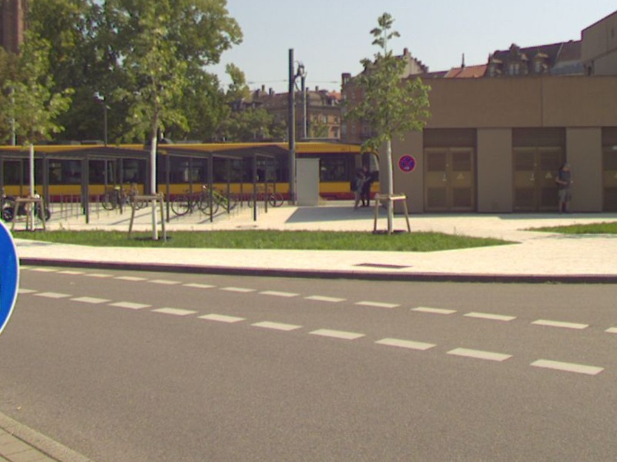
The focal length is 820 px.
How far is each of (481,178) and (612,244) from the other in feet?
35.5

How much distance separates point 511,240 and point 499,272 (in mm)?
7634

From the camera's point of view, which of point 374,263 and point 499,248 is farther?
point 499,248

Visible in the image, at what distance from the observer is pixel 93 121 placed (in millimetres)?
70210

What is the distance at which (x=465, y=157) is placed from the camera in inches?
1103

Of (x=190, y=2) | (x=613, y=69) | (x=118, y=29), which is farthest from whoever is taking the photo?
(x=118, y=29)

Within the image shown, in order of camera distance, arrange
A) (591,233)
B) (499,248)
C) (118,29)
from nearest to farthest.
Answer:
(499,248), (591,233), (118,29)

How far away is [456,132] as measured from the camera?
28.0 m

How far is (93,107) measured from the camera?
235 ft

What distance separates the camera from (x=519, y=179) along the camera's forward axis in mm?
28078

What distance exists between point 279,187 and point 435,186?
16824mm

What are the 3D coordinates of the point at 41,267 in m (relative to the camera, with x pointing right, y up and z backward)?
(-4.53, -0.60, -13.97)

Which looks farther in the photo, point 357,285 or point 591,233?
point 591,233

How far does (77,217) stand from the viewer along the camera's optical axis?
106 ft

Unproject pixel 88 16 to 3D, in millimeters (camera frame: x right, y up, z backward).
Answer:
(-21204, 20131, -77267)

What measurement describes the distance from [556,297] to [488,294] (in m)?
0.82

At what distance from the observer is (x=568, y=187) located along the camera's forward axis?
26968 mm

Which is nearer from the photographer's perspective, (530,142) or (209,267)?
(209,267)

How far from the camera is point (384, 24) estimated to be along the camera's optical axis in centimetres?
2078

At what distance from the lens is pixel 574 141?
90.5 feet

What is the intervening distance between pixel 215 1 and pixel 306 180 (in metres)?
42.4

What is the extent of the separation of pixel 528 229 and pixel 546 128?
6.47 meters

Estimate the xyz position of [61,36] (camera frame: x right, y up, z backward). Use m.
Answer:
(-22.23, 17.04, -72.22)
